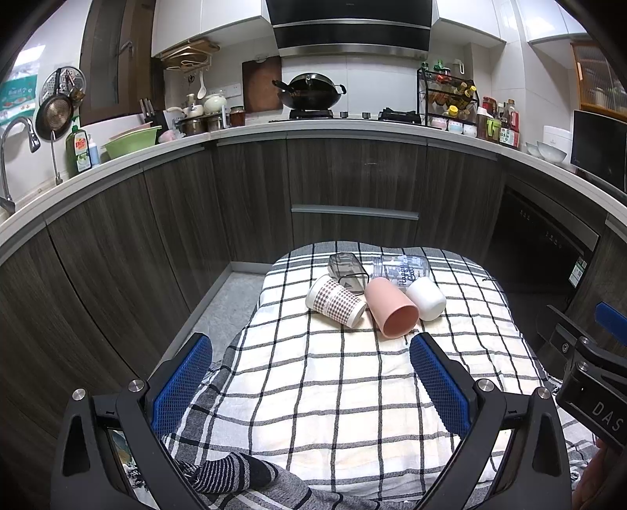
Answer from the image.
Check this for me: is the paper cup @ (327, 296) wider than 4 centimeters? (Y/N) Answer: Y
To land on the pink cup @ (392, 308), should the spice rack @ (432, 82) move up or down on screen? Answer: down
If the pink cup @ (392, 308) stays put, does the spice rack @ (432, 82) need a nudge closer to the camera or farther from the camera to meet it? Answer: closer
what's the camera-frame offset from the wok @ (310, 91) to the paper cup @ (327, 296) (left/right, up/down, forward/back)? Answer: right 3.2 centimeters; down 86.6 centimeters; back 49.5 centimeters
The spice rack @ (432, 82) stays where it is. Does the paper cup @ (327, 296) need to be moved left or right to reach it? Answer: right
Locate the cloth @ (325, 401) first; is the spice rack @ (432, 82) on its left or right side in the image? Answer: right
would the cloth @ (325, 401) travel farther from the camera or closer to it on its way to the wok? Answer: farther
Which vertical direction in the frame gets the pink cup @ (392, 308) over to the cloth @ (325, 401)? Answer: down
